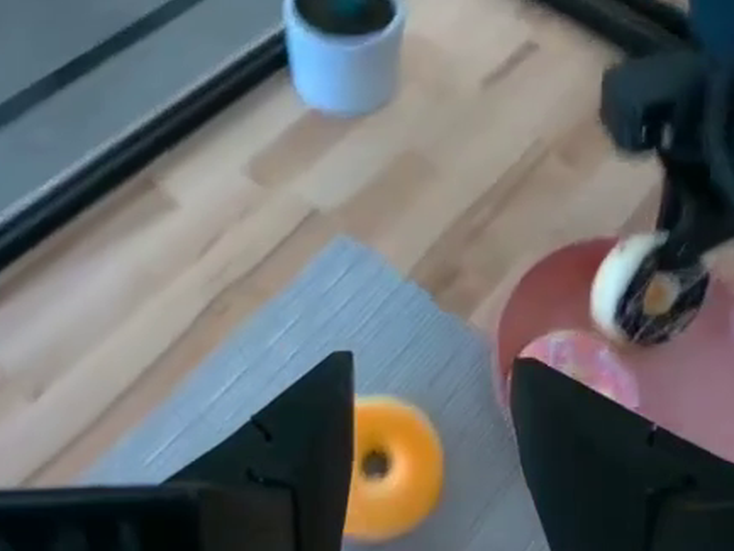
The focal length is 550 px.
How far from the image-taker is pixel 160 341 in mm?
381

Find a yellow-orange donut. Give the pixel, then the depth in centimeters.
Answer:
(385, 465), 32.5 centimeters

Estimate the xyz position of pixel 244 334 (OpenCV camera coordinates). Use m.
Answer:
(-0.084, 0.041, 0.384)

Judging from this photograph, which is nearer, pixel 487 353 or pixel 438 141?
pixel 487 353

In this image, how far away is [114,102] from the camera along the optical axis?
1.630m

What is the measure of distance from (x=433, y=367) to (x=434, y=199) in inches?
5.48

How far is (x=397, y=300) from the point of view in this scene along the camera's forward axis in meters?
0.398

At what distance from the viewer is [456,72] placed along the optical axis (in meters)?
0.503

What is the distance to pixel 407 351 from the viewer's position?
0.381 m

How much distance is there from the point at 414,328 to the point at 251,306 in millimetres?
117

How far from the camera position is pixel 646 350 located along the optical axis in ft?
1.226

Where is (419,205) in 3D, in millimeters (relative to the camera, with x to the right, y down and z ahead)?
(42, -55, 435)

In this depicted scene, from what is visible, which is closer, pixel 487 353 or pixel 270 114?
pixel 487 353

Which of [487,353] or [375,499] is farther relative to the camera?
[487,353]

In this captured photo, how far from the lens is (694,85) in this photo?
0.255 meters

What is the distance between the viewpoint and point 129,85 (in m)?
1.661

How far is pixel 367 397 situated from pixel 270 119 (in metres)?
0.260

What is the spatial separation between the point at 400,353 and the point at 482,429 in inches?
2.92
